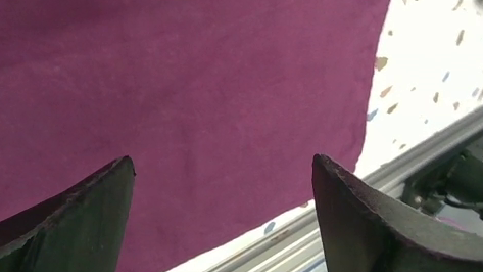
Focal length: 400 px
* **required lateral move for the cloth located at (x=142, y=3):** Left.
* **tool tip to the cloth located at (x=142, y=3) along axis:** 0.090 m.
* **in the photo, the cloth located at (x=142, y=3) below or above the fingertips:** Above.
